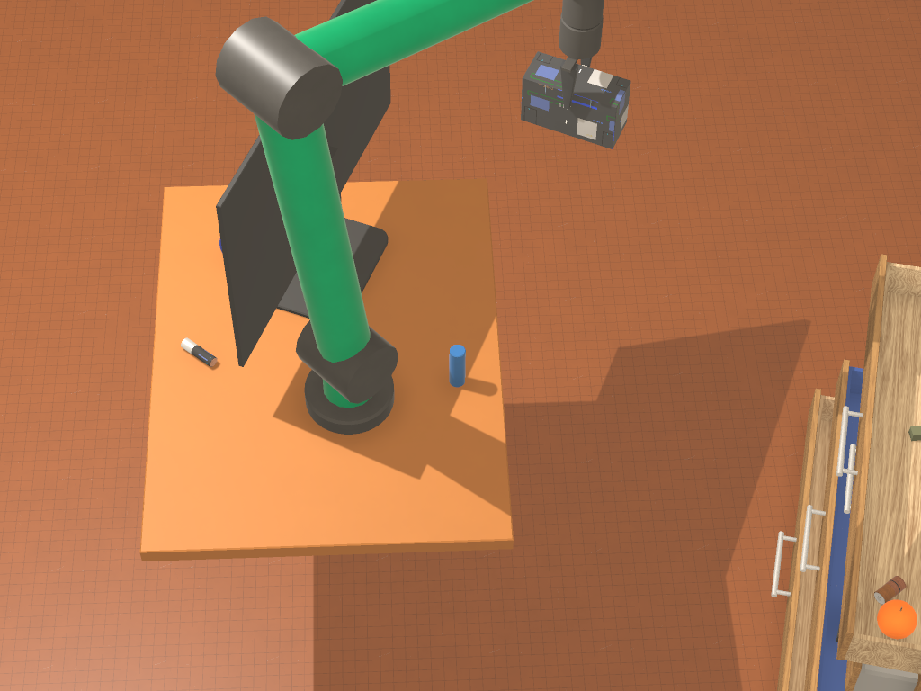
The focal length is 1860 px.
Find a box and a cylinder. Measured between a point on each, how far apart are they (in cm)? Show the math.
Box: pixel (588, 103), depth ≈ 289.8 cm
Cylinder: pixel (457, 365), depth ≈ 297.0 cm
Gap in the image plane ≈ 45.8 cm
Depth gap = 297.0 - 289.8 = 7.2 cm
Straight-line distance = sqrt(gap in the image plane^2 + depth gap^2) = sqrt(45.8^2 + 7.2^2) = 46.4 cm
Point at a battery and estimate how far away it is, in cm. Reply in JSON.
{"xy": [199, 352], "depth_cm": 303.4}
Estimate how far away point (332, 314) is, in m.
2.731
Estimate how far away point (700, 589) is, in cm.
363.3
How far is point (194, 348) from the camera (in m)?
3.038
